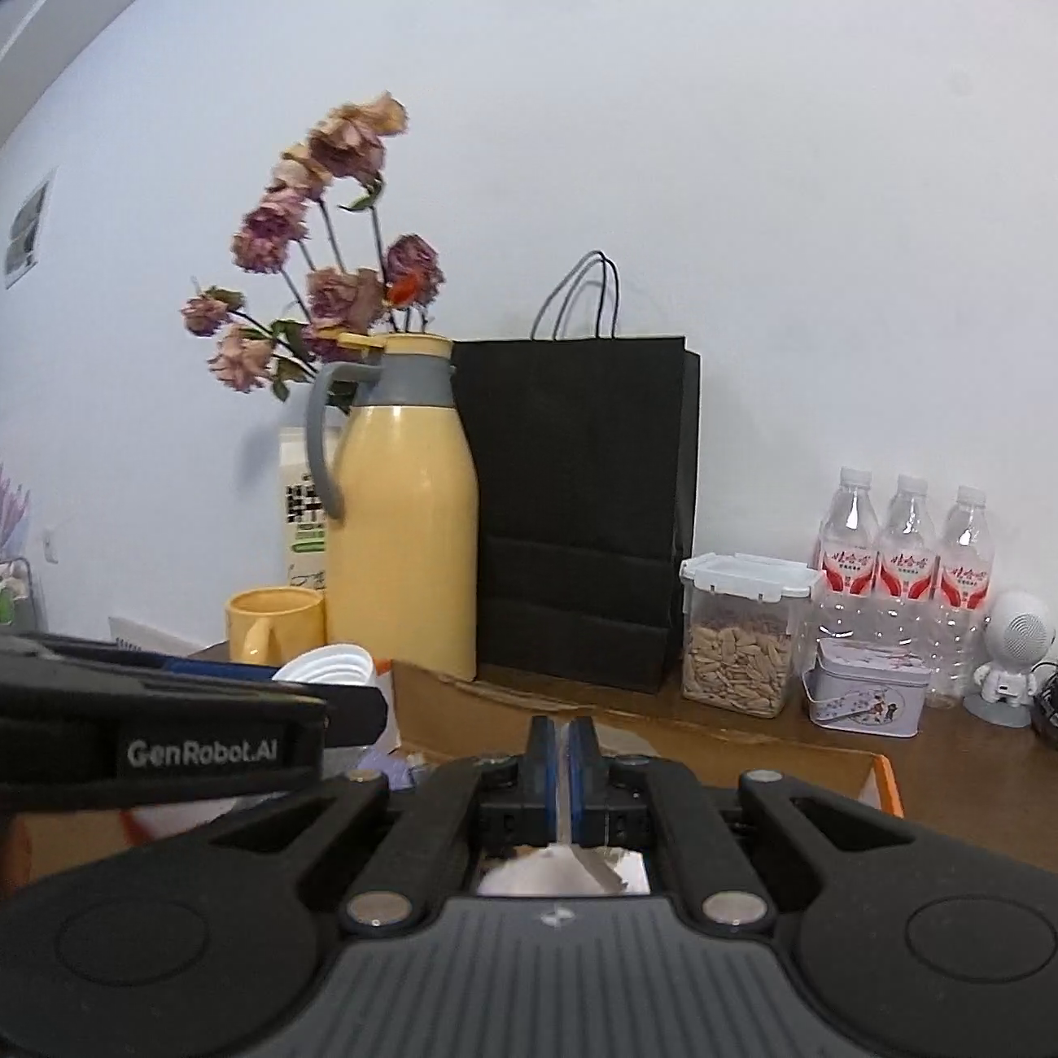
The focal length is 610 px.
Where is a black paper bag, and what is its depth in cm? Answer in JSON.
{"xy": [583, 435], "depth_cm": 54.5}
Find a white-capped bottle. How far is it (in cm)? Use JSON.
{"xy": [908, 541], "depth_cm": 52.6}
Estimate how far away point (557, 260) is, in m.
0.621
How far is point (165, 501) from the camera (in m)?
0.945
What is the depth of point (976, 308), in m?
0.471
